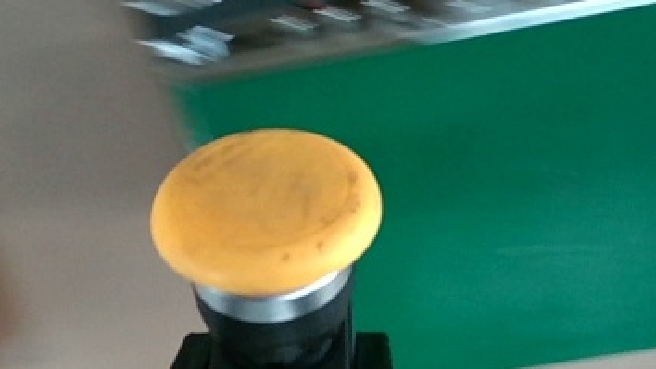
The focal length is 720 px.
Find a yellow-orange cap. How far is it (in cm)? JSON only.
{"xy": [265, 210], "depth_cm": 11.9}
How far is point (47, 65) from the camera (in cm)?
29.6
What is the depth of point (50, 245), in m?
0.341
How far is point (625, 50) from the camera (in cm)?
21.9
